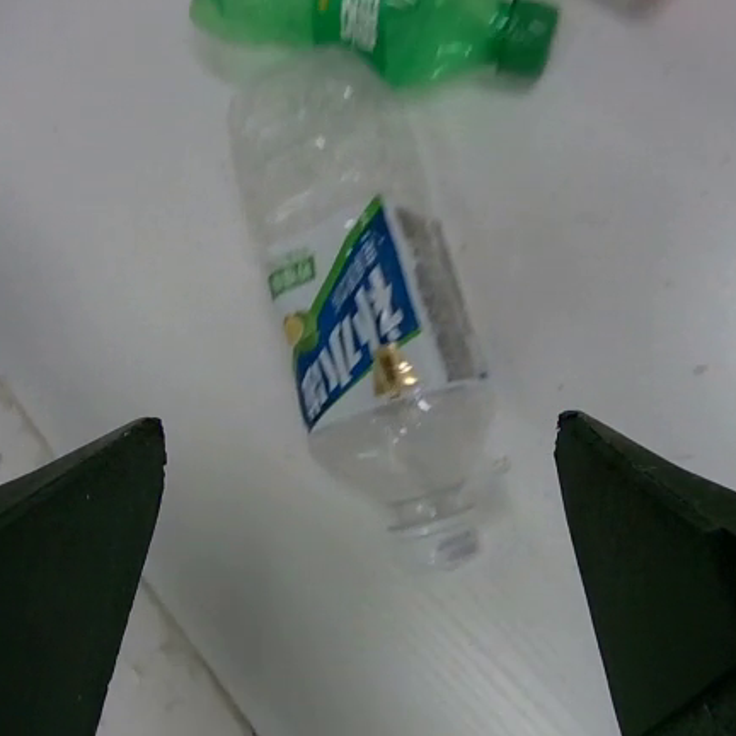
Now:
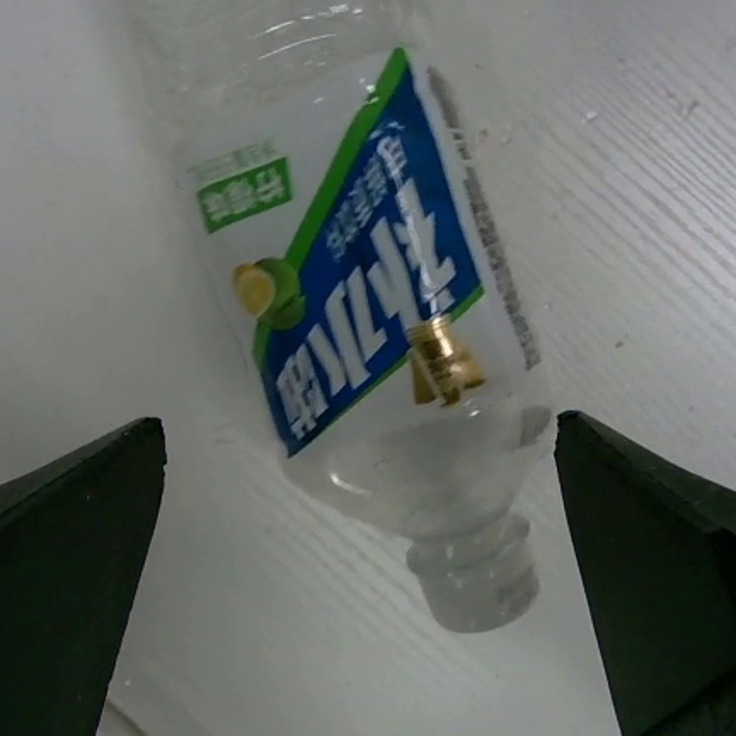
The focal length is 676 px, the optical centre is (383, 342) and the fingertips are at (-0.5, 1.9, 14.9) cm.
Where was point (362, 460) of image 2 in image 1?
[346, 433]
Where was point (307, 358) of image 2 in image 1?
[318, 368]
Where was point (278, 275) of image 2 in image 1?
[306, 320]
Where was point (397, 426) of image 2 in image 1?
[364, 409]
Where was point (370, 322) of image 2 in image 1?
[353, 347]
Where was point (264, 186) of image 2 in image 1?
[301, 271]
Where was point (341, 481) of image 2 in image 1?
[337, 451]
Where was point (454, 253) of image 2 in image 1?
[402, 307]
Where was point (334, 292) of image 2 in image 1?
[334, 329]
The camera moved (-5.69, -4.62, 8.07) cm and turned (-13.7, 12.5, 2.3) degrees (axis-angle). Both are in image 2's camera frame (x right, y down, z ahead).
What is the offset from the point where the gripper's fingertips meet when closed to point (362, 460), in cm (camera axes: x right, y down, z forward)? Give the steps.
Match in image 1: (346, 433)
Lens distortion: small
With the camera's turn undone = (346, 433) rotated by (13.7, -12.5, -2.3) degrees = (194, 275)
Parallax in y = 275 - 460 = -185 px
Pixels from centre = 275 - 342 = -67 px
Depth = (focal length * move down - pixels from centre * move ahead) / parallax = (676 * (-4.62) - (-67) * 8.07) / (-185) = (-3123.12 - (-540.69)) / (-185) = -2582.43 / (-185) = 14.0 cm
Right of the camera = (x - centre x) * depth / focal length = (362 - 383) * 14.0 / 676 = -0.4 cm
Down from the camera = (y - centre y) * depth / focal length = (460 - 342) * 14.0 / 676 = 2.4 cm
From the fingertips = (right, down, depth) - fingertips = (-0.4, 2.4, 14.0) - (-0.5, 1.9, 14.9) = (0.1, 0.5, -0.9) cm
Is that point where the fingertips would close? yes
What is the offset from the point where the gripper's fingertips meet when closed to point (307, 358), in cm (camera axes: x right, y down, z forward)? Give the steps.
Match in image 1: (318, 368)
Lens distortion: small
With the camera's turn undone = (318, 368) rotated by (13.7, -12.5, -2.3) degrees = (158, 207)
Parallax in y = 207 - 358 = -151 px
Pixels from centre = 207 - 342 = -135 px
Depth = (focal length * move down - pixels from centre * move ahead) / parallax = (676 * (-4.62) - (-135) * 8.07) / (-151) = (-3123.12 - (-1089.45)) / (-151) = -2033.67 / (-151) = 13.5 cm
Right of the camera = (x - centre x) * depth / focal length = (307 - 383) * 13.5 / 676 = -1.5 cm
Down from the camera = (y - centre y) * depth / focal length = (358 - 342) * 13.5 / 676 = 0.3 cm
From the fingertips = (right, down, depth) - fingertips = (-1.5, 0.3, 13.5) - (-0.5, 1.9, 14.9) = (-1.0, -1.6, -1.4) cm
Is that point where the fingertips would close? no
